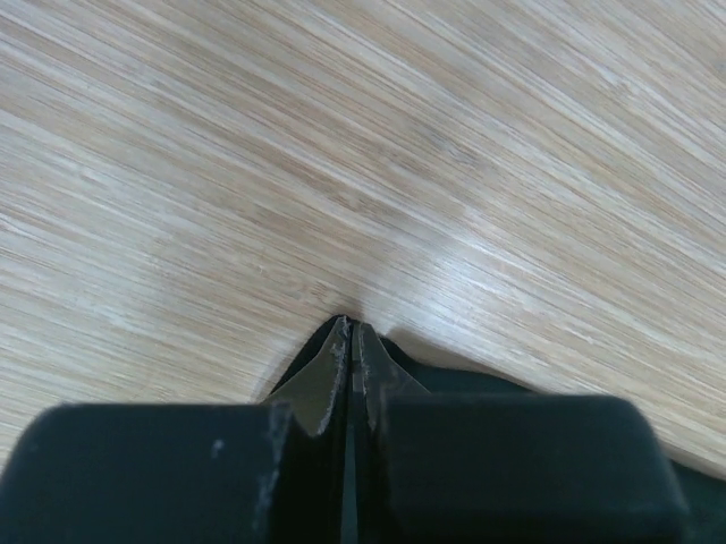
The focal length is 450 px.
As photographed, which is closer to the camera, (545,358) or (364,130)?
(364,130)

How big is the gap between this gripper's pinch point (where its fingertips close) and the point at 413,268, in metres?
0.03

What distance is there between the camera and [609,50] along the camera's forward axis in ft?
0.44

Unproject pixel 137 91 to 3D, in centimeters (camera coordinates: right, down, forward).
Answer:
(-6.3, -5.1, 12.3)

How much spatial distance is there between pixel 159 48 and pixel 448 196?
94 mm

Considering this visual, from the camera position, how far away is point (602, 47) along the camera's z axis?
13.3cm

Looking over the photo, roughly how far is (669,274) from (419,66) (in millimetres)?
121

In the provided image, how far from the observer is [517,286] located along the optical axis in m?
0.16

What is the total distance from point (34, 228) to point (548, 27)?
0.16m

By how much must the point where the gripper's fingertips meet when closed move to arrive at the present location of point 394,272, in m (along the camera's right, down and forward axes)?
(0.014, -0.019, 0.002)

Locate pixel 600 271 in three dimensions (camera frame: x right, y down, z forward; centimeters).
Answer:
(8.6, -0.1, 16.0)

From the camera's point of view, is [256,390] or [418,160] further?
[256,390]

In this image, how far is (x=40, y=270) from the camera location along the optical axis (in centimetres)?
13.7

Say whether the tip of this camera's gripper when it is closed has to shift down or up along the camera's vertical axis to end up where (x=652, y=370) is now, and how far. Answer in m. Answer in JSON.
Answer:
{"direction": "down", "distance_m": 0.021}

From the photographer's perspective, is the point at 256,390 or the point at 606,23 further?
the point at 256,390

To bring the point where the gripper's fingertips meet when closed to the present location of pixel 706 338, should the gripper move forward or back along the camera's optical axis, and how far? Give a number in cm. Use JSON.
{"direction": "forward", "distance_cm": 2.8}

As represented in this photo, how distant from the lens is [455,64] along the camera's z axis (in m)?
0.13

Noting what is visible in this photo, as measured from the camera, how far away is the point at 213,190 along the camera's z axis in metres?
0.14

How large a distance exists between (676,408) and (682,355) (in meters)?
0.03

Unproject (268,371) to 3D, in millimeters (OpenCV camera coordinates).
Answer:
(-34, 35, 159)

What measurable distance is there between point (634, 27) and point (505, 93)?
43 mm

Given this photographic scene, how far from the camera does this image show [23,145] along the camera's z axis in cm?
12.4

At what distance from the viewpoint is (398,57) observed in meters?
0.13

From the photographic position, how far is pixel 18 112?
121mm

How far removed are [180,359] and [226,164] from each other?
70mm

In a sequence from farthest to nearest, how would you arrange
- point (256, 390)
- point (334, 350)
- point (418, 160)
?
point (256, 390) > point (418, 160) > point (334, 350)

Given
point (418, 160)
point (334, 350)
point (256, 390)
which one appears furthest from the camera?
point (256, 390)
